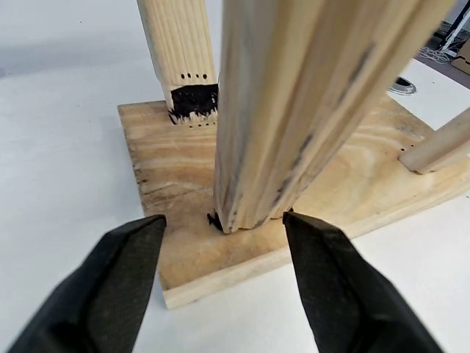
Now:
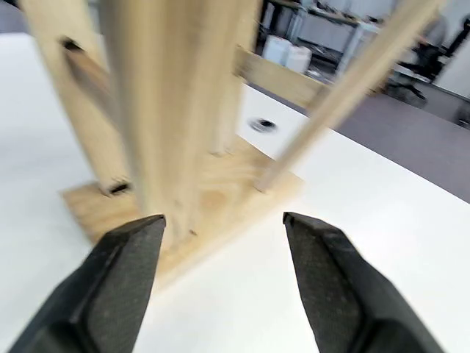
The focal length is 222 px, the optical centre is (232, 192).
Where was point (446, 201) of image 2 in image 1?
out of view
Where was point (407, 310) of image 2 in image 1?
on the gripper
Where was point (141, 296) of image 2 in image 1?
on the gripper
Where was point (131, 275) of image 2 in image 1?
on the gripper
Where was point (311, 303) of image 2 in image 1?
on the gripper
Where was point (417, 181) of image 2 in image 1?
out of view
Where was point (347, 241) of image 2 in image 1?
on the gripper
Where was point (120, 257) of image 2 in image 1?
on the gripper
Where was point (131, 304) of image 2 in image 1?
on the gripper
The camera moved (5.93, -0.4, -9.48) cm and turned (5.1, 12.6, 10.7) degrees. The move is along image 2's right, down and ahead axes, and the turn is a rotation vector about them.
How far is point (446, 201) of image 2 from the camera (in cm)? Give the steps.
Match in image 1: out of view, so can't triangulate
Depth ≈ 32.6 cm
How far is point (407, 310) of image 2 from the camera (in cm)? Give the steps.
Match in image 1: it moves with the camera, so can't triangulate
Depth ≈ 5.3 cm
